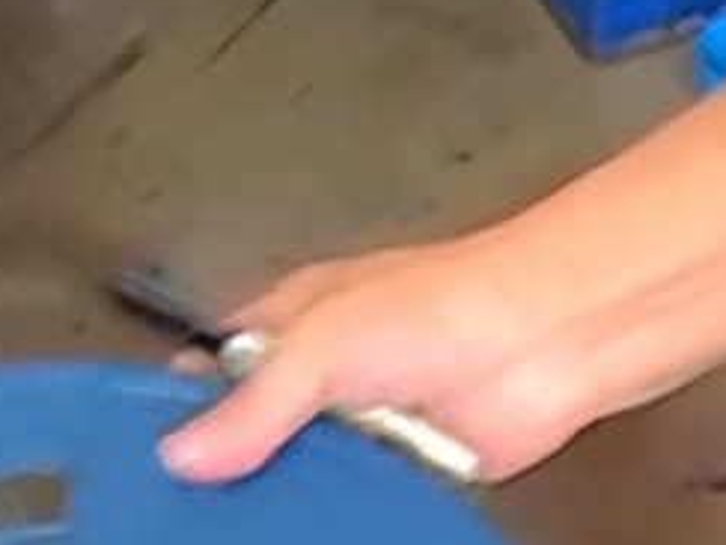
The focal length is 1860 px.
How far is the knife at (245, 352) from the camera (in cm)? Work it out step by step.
Opposite edges: (112, 281), (478, 483)
Real size parallel to the image plane ~ 11.9 cm
Size in the image = sqrt((478 - 112)**2 + (483 - 281)**2) = 418 px
Depth = focal length * real size / size in the image = 1860 * 11.9 / 418 = 53.0 cm
